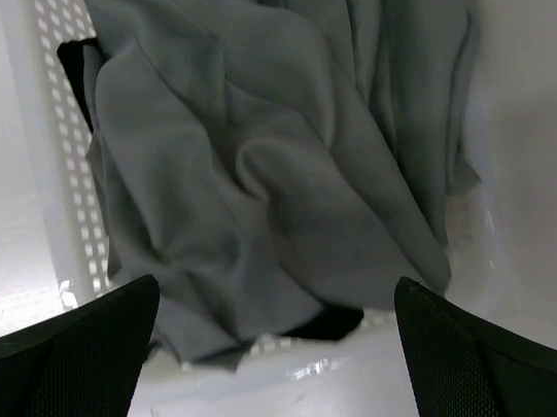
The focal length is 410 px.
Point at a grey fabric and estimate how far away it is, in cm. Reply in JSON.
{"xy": [274, 153], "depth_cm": 21.8}
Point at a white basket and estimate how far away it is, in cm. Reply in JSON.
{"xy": [42, 19], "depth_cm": 23.1}
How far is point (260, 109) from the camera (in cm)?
22.6
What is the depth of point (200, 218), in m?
0.223
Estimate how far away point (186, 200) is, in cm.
22.2
